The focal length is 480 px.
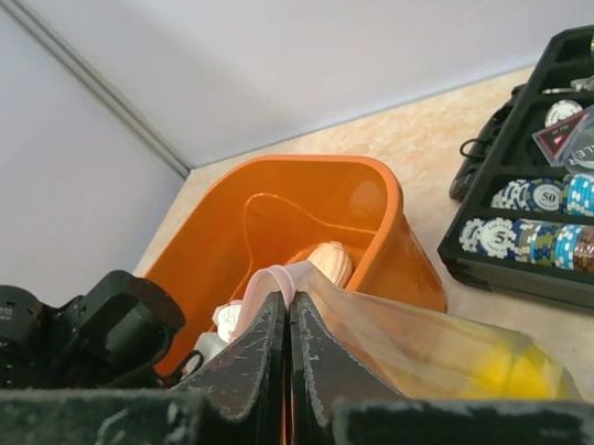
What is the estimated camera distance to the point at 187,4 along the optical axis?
76.8 cm

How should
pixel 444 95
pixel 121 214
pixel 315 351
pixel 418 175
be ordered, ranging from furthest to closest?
pixel 121 214, pixel 444 95, pixel 418 175, pixel 315 351

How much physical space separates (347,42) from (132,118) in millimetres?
512

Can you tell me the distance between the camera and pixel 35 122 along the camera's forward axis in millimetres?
874

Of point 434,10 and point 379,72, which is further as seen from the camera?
point 379,72

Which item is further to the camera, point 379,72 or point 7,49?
point 7,49

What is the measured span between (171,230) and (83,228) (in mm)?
166

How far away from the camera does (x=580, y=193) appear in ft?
1.27

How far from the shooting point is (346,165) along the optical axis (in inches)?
16.94

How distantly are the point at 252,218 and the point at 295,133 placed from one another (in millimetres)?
379

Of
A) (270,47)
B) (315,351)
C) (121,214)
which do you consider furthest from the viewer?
(121,214)

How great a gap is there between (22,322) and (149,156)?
77.9 centimetres

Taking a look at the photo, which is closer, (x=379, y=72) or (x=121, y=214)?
(x=379, y=72)

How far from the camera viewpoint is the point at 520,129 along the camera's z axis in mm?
501

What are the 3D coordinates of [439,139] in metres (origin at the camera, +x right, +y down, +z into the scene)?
(0.192, -0.112, 0.646)

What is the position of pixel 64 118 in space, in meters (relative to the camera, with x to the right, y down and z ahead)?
(-0.446, -0.199, 0.918)

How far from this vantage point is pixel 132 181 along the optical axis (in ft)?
3.33

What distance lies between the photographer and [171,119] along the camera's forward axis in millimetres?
996

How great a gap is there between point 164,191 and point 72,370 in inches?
30.38

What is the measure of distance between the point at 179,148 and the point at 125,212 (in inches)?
7.37

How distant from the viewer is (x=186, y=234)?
1.780ft

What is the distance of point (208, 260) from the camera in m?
0.57

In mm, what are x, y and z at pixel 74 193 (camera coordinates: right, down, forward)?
(-425, -56, 913)
